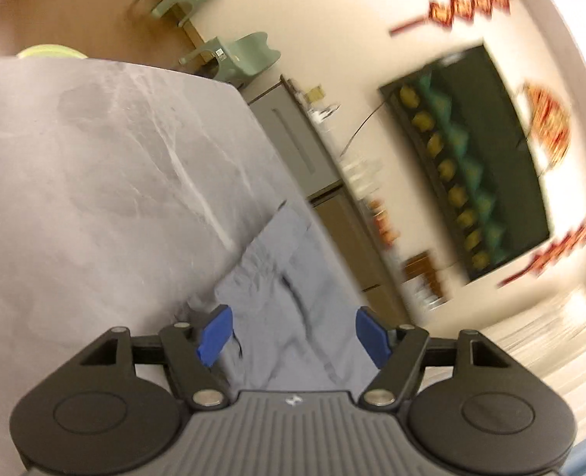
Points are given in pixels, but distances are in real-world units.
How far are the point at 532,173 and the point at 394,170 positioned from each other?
967mm

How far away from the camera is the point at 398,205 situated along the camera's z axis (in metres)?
1.729

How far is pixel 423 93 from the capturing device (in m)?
1.378

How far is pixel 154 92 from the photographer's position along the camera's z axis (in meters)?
0.242

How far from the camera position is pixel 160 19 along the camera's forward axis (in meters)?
1.332

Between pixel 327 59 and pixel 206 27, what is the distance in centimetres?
86.5

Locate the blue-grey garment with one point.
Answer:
(285, 277)

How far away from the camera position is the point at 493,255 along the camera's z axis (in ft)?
5.242

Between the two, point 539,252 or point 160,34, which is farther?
point 539,252

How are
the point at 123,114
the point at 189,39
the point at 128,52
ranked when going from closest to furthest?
the point at 123,114
the point at 128,52
the point at 189,39

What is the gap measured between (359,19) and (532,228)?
1.758 metres

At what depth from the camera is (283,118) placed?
1.372 metres

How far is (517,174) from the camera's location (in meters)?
1.389

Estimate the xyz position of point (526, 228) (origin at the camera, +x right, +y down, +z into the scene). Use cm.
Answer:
(157.3, -7.4, 148.2)

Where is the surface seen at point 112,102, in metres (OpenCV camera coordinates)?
(-0.144, -0.110, 0.181)

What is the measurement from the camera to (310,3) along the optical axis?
4.494 ft

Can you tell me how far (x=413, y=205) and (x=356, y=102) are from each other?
72.6cm

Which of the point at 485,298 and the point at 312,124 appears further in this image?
the point at 485,298
